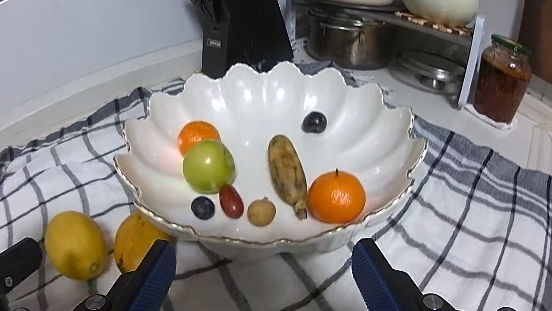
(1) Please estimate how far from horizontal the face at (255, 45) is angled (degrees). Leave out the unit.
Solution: 88
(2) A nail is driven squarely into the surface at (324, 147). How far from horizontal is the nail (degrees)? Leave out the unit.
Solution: 80
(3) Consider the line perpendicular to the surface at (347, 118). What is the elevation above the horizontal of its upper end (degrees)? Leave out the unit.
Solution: 40
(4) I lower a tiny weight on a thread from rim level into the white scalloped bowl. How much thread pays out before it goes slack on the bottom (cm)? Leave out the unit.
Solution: 6.3
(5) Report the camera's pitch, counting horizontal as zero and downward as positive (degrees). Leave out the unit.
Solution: 37
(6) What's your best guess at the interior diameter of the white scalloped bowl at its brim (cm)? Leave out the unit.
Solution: 27.4
